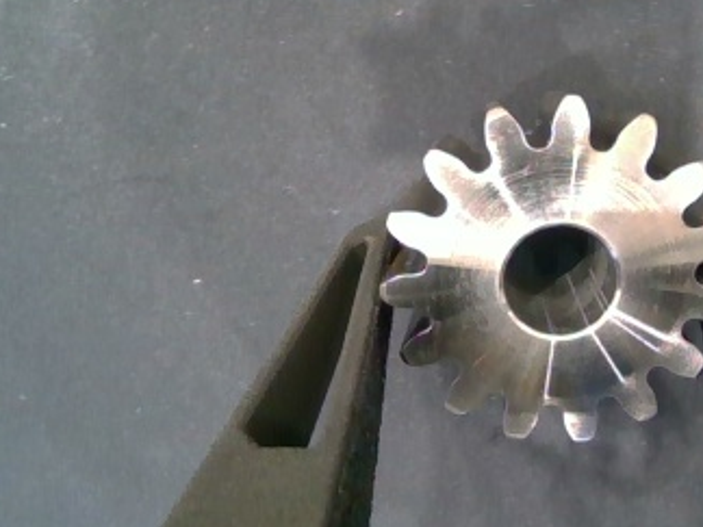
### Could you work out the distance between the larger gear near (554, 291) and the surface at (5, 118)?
approx 4.4 inches

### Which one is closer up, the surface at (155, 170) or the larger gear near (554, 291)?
The larger gear near (554, 291), by the look of it.

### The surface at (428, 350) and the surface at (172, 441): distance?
It's about 3.2 inches.

